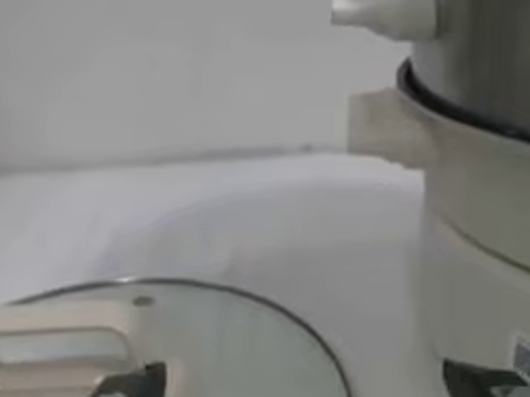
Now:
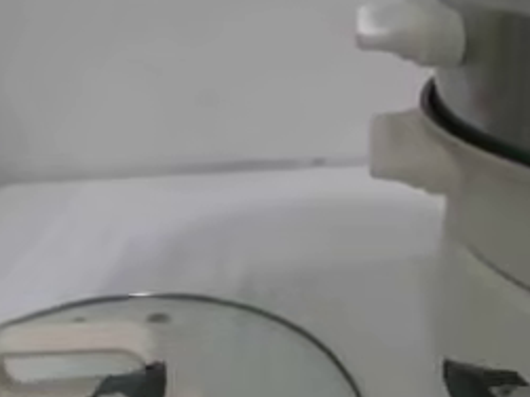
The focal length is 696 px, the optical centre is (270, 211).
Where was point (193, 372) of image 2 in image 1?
[179, 352]
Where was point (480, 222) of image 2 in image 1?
[456, 195]
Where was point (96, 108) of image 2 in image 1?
[81, 99]
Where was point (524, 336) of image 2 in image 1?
[501, 306]
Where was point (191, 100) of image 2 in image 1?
[175, 89]
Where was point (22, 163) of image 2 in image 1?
[8, 156]
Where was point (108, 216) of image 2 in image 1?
[95, 205]
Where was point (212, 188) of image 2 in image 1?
[198, 177]
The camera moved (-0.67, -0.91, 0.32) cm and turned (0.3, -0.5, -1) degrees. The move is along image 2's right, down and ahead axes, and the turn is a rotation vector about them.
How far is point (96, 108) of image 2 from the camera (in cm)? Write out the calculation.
Match in image 1: (81, 99)
Lens distortion: small
Without the rotation = (81, 99) rotated by (-0.3, 0.5, 1) degrees = (90, 100)
Parallax in y = 100 - 108 = -8 px, too small to triangulate
Estimated depth: about 68.0 cm
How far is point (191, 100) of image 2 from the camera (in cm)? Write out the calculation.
Match in image 1: (175, 89)
Lens distortion: small
Without the rotation = (175, 89) rotated by (-0.3, 0.5, 1) degrees = (183, 91)
Parallax in y = 91 - 100 = -9 px, too small to triangulate
Estimated depth: about 67.3 cm
